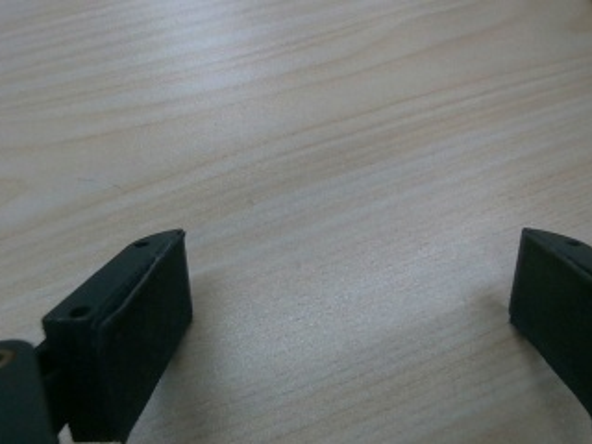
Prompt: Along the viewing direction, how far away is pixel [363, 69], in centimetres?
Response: 14.2 cm

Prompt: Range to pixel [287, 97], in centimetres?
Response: 13.6 cm

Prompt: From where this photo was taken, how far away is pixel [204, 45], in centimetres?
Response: 15.1 cm

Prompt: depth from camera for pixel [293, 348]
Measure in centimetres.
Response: 9.5 cm

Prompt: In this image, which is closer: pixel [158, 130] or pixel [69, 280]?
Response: pixel [69, 280]

